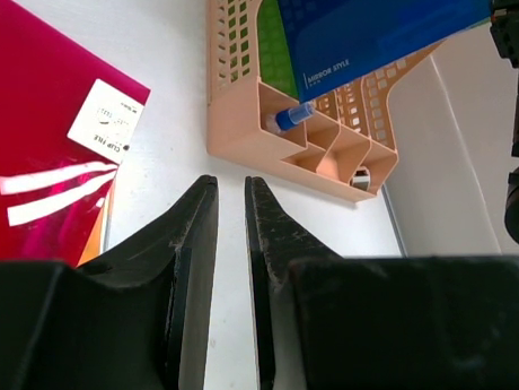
Taking the red notebook at pixel x=10, y=123 as reference, the white label at pixel x=103, y=128 appears on the right side in the photo.
Relative to the peach file rack at pixel x=346, y=139, the red notebook at pixel x=10, y=123 is on the left in the image.
Along the camera's depth axis, the peach file rack at pixel x=346, y=139 relative to the white label at pixel x=103, y=128 is farther.
toward the red notebook at pixel x=10, y=123, the camera-relative depth direction for the peach file rack at pixel x=346, y=139: closer
